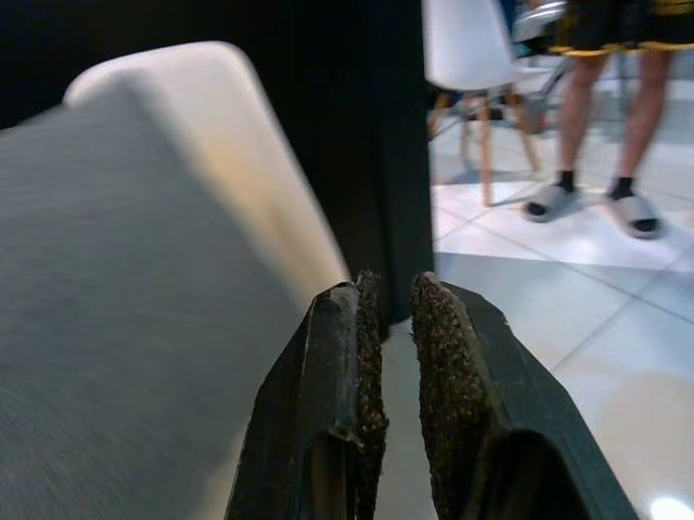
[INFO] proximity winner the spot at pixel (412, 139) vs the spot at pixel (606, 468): The spot at pixel (606, 468)
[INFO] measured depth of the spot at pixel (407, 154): 94.0cm
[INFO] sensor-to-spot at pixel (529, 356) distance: 7.0cm
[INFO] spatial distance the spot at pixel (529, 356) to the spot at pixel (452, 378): 1.3cm
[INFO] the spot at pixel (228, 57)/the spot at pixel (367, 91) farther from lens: The spot at pixel (367, 91)
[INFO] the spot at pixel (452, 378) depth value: 7.2cm
